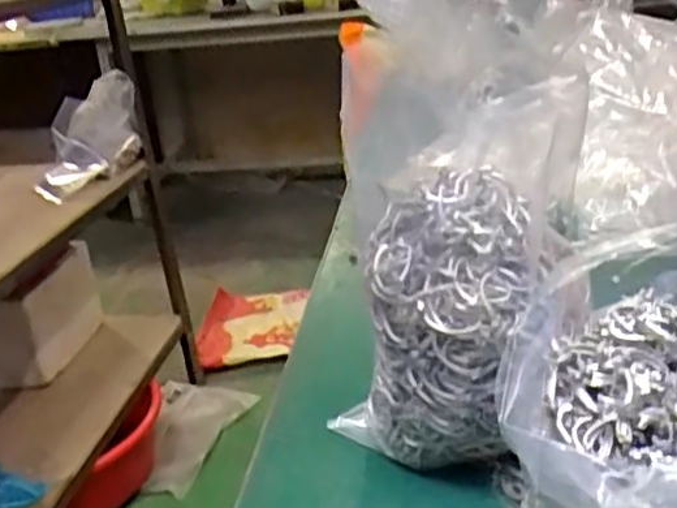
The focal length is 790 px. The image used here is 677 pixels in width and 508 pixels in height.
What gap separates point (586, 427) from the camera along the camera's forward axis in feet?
1.025

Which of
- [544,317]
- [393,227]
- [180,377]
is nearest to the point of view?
[544,317]

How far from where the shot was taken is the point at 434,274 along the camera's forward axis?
40.2 cm

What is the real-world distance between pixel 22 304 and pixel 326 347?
3.689 feet

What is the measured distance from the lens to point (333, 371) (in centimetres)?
58.3

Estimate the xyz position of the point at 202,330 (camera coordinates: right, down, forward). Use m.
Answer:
(-0.389, 0.218, 2.262)

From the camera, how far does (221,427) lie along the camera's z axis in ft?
5.671

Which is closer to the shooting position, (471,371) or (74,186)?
(471,371)

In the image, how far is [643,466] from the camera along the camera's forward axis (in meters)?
0.290

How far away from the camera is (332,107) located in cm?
264.9

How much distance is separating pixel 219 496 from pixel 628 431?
138.7 centimetres

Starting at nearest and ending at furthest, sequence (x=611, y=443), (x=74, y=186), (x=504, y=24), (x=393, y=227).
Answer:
(x=611, y=443) < (x=393, y=227) < (x=504, y=24) < (x=74, y=186)

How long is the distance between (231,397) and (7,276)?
2.138 feet

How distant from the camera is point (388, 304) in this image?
16.00 inches

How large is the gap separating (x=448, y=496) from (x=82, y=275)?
1.448 meters

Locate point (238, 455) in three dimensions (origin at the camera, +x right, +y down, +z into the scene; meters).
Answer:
(-0.206, 0.416, 1.633)

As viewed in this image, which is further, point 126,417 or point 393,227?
point 126,417

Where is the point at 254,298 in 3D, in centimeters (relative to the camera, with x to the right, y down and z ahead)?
(-24.8, 13.3, 233.8)

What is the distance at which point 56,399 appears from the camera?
160.8 cm

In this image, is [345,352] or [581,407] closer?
[581,407]

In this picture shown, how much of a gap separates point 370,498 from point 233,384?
1440 millimetres

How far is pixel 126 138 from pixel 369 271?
128.0cm

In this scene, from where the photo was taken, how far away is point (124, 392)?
1584mm
